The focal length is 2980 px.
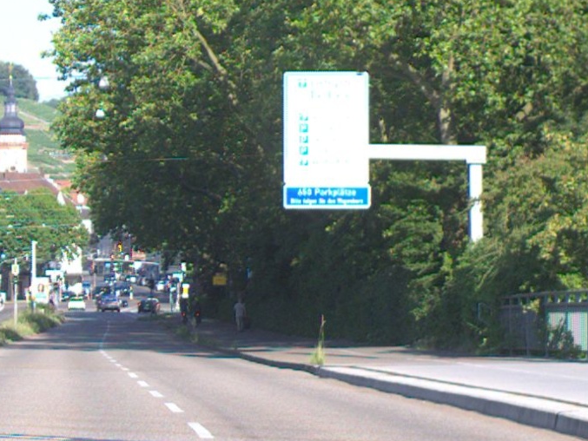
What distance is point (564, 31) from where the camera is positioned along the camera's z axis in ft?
251

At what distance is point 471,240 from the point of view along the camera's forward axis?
237ft

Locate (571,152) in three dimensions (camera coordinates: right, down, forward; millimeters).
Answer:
(5518, -1345, 59908)

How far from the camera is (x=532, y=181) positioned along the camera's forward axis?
6026cm

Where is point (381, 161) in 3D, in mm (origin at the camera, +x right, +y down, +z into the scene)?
(1998, -1332, 68152)

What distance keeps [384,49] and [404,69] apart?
3122 millimetres

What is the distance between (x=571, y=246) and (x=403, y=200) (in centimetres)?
2518

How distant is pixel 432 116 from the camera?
73.4 m

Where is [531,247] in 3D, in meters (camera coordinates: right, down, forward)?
(4.72, 0.54, 59.77)

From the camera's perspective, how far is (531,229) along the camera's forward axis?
60.7 metres

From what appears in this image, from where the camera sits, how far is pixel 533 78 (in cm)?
7127

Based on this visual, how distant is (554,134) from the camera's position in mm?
69192

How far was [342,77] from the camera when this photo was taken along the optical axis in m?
68.2

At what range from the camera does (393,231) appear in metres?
79.4
